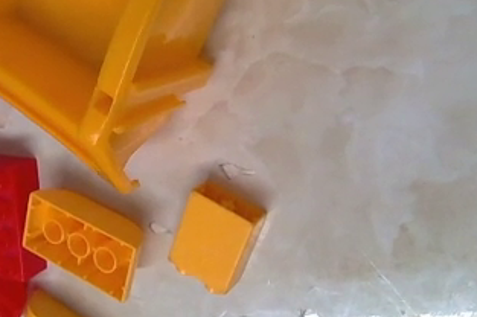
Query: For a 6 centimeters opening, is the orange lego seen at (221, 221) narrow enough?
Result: yes
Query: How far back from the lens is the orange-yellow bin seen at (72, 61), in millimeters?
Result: 284
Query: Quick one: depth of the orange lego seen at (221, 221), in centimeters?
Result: 25.4
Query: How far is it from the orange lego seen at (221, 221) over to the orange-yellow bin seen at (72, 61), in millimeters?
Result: 103
